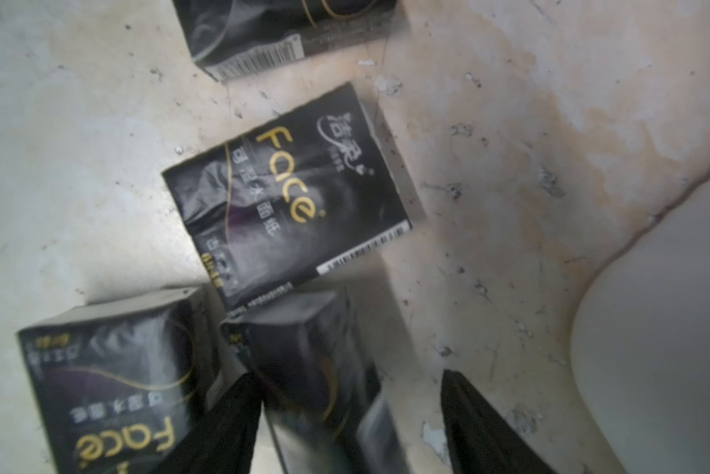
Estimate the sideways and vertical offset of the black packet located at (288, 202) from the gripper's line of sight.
left: 16 mm, then up: 61 mm
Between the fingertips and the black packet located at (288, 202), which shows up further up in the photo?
the black packet located at (288, 202)
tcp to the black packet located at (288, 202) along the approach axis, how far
~10 mm
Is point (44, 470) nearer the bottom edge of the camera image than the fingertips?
yes
